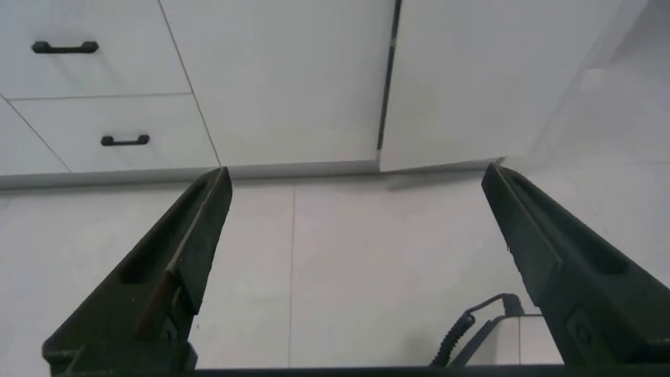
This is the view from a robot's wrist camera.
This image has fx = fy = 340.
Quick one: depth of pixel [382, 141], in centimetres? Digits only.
82.2
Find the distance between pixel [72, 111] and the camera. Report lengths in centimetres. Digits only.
69.6
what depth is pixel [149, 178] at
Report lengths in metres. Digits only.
0.921
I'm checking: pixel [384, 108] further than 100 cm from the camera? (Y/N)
N
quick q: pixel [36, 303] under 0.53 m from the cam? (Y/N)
N
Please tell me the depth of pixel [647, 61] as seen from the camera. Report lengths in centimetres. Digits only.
145.9
